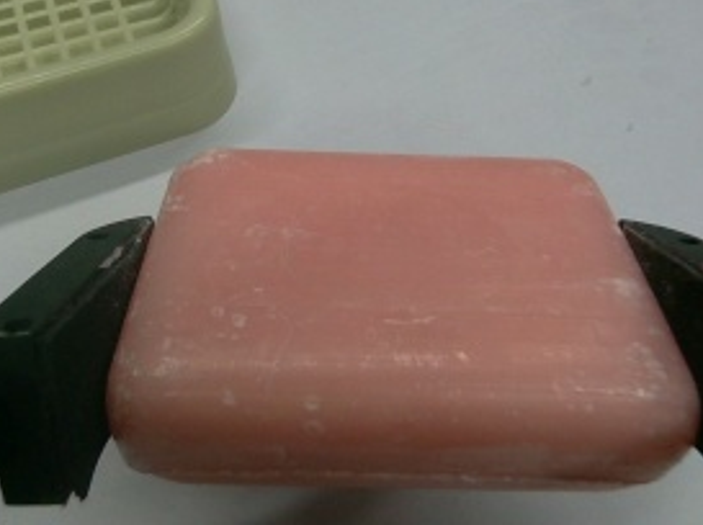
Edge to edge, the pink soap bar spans 49 mm.
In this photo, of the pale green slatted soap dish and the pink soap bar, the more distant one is the pale green slatted soap dish.
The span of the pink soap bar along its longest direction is 72 mm.
